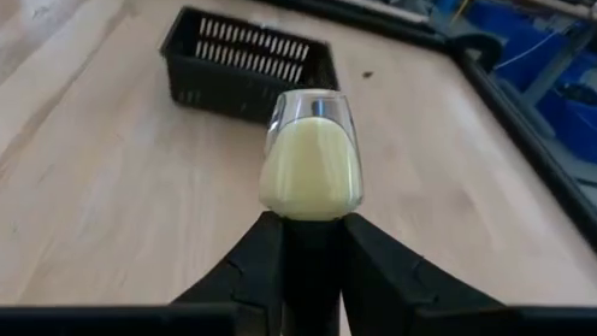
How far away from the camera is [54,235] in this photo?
0.216 meters

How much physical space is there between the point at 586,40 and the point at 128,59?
297.2 cm

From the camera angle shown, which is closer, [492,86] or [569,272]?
[569,272]

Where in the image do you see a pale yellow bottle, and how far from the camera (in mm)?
[312,158], 91 mm

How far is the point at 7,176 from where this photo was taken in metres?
0.234

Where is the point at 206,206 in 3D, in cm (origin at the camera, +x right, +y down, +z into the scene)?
(-6.6, 2.7, 27.1)

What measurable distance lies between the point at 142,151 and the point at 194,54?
0.493 ft

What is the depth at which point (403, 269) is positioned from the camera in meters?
0.072

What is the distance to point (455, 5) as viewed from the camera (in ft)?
12.599

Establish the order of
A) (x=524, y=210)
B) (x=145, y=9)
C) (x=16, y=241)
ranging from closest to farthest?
(x=16, y=241), (x=524, y=210), (x=145, y=9)

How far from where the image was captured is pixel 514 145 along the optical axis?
19.54 inches

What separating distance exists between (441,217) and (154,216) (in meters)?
0.239

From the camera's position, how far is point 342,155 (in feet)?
0.302

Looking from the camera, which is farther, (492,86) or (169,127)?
(492,86)

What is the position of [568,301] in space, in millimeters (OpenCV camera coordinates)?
(209, 104, 318)

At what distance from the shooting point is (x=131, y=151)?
0.939 ft

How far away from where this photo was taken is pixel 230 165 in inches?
12.18

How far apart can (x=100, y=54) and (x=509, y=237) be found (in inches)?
16.47
